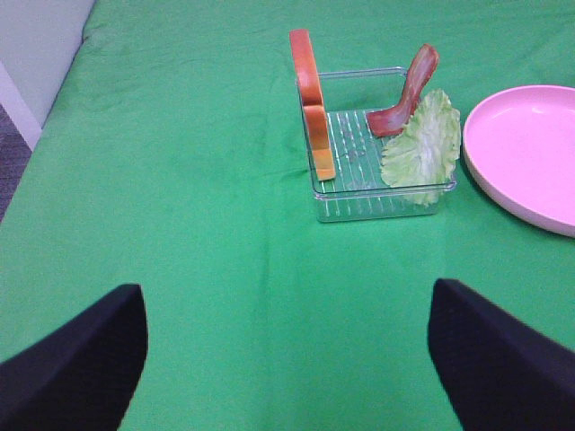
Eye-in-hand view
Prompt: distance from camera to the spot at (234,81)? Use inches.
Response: The depth is 23.8 in.

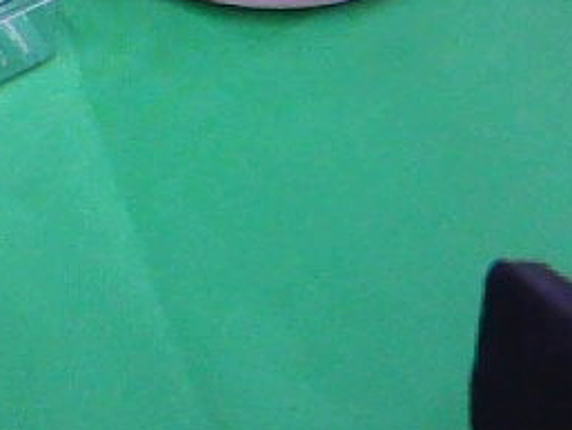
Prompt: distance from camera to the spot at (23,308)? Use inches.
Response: The depth is 15.4 in.

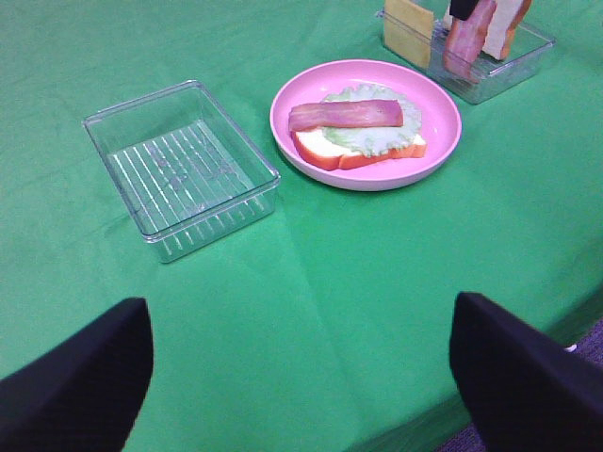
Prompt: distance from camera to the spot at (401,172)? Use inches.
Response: The depth is 19.4 in.

